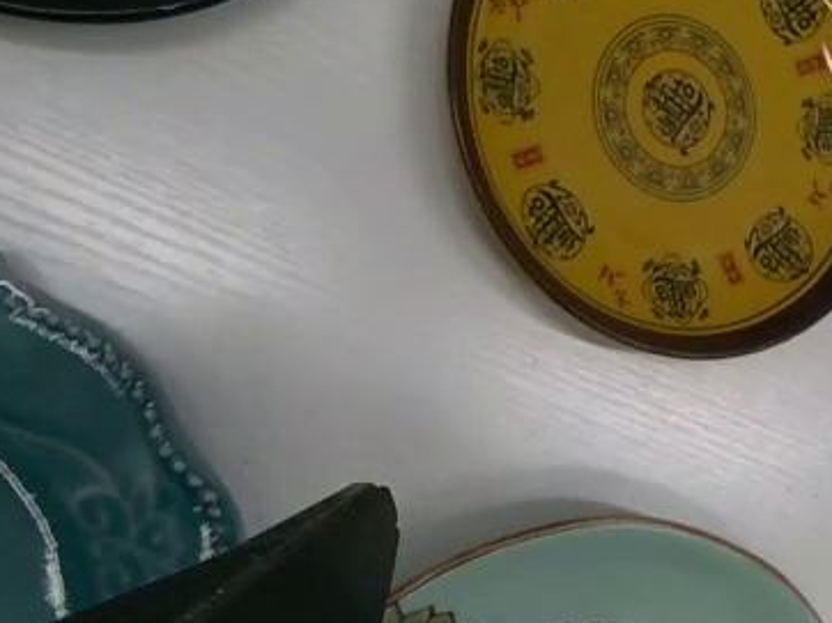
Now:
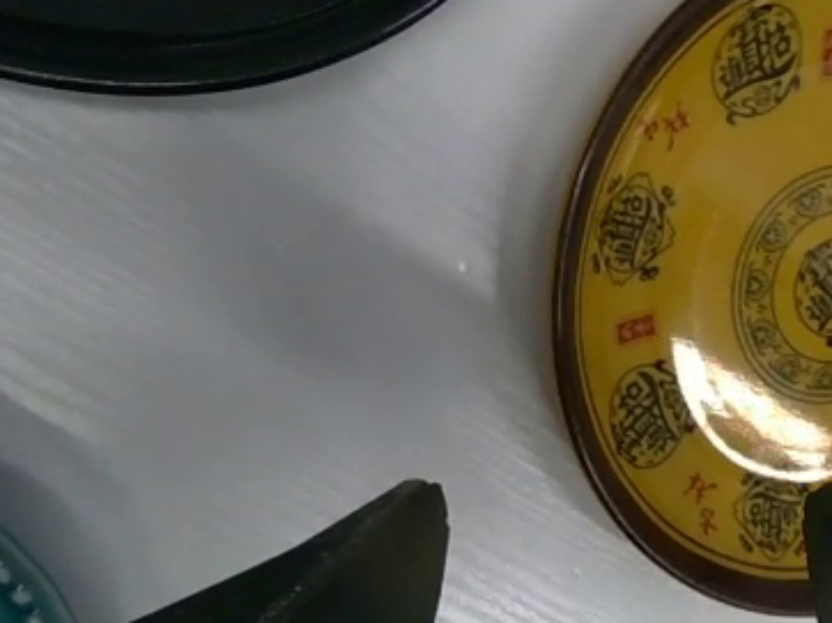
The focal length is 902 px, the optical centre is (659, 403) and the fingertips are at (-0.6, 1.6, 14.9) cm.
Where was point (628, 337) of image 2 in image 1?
[523, 164]
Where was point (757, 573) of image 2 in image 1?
[673, 332]
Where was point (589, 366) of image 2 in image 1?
[498, 187]
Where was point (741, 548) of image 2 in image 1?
[654, 317]
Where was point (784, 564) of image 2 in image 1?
[693, 325]
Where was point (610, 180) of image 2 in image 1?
[477, 43]
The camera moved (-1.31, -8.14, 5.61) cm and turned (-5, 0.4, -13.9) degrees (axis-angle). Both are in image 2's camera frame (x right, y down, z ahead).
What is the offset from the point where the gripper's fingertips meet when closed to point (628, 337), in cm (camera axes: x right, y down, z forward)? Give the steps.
Same point in image 1: (523, 164)
Lens distortion: small
Without the rotation = (523, 164) rotated by (5, -0.4, 13.9) degrees = (586, 50)
Parallax in y = 50 - 337 = -287 px
Pixels from centre = 50 - 403 = -353 px
Depth = (focal length * move down - pixels from centre * move ahead) / parallax = (902 * (-8.14) - (-353) * 5.61) / (-287) = (-7342.28 - (-1980.33)) / (-287) = -5361.95 / (-287) = 18.7 cm
Right of the camera = (x - centre x) * depth / focal length = (628 - 659) * 18.7 / 902 = -0.6 cm
Down from the camera = (y - centre y) * depth / focal length = (337 - 403) * 18.7 / 902 = -1.4 cm
Offset = (right, down, depth) - fingertips = (-0.6, -1.4, 18.7) - (-0.6, 1.6, 14.9) = (0.0, -3.0, 3.8) cm
Would closing now pinch that exact spot? no
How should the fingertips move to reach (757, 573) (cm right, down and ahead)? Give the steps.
Same point in image 1: (673, 332)
Lens distortion: small
Without the rotation = (673, 332) rotated by (5, -0.4, 13.9) degrees = (693, 258)
Parallax in y = 258 - 573 = -315 px
Pixels from centre = 258 - 403 = -145 px
Depth = (focal length * move down - pixels from centre * move ahead) / parallax = (902 * (-8.14) - (-145) * 5.61) / (-315) = (-7342.28 - (-813.45)) / (-315) = -6528.83 / (-315) = 20.7 cm
Right of the camera = (x - centre x) * depth / focal length = (757 - 659) * 20.7 / 902 = 2.2 cm
Down from the camera = (y - centre y) * depth / focal length = (573 - 403) * 20.7 / 902 = 3.9 cm
Offset = (right, down, depth) - fingertips = (2.2, 3.9, 20.7) - (-0.6, 1.6, 14.9) = (2.8, 2.3, 5.8) cm
Would closing now pinch that exact spot? no
